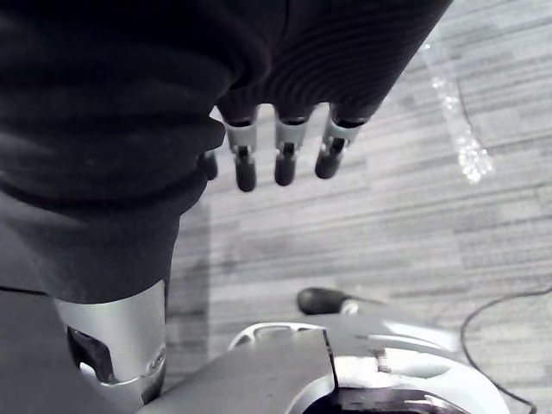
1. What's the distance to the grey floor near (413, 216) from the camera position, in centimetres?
The depth is 53.5 centimetres.
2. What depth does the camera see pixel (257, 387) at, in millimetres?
Around 92 millimetres.
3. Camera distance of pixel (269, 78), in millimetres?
Approximately 74 millimetres.
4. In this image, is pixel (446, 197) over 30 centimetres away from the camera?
Yes
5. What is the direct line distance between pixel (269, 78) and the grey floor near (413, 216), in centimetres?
Just about 54.9 centimetres.
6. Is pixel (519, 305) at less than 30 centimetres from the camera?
No
